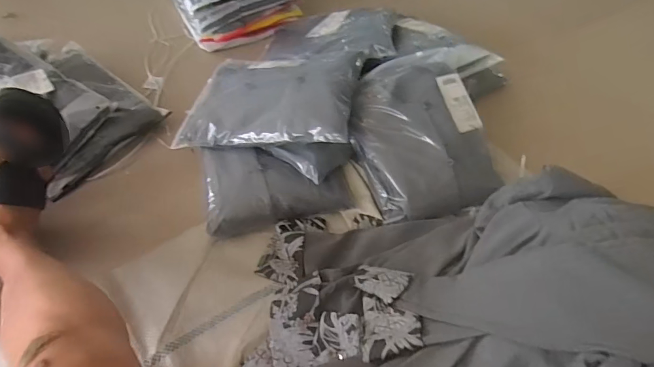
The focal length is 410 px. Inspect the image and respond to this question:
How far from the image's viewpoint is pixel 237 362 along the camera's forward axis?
24.75 inches

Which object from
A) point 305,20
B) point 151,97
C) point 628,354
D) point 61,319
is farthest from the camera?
point 305,20

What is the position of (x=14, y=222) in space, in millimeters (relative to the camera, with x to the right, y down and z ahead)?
(-499, 62, 662)

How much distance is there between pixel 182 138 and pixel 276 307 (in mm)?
404

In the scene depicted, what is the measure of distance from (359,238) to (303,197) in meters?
0.124

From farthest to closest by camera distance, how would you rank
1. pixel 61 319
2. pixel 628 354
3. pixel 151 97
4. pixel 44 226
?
pixel 151 97 → pixel 44 226 → pixel 628 354 → pixel 61 319

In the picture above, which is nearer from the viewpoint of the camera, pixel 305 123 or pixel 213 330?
pixel 213 330

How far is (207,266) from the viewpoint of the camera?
72.7cm

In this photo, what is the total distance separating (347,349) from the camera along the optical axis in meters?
0.585

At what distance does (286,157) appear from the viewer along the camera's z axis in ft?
2.669

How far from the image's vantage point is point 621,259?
1.612ft

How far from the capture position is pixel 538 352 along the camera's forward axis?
0.463m

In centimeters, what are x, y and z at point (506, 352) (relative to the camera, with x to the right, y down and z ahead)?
(20.5, 19.3, 47.4)

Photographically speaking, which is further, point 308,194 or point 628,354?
point 308,194

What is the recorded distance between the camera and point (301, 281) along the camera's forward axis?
27.14 inches

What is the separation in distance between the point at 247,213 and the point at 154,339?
0.822 feet

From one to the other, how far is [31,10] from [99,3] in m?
0.185

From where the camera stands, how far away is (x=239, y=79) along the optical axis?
0.905 metres

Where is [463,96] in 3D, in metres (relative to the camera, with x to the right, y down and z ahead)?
(0.276, -0.176, 0.839)

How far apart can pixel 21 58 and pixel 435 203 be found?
90.7cm

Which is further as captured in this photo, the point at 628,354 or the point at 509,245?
the point at 509,245

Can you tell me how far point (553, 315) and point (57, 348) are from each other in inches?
19.66

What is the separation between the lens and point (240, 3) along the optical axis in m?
1.116
